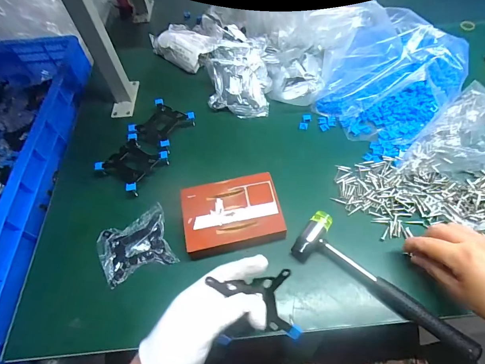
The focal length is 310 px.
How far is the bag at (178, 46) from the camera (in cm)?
65.9
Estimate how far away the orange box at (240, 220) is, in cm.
44.3
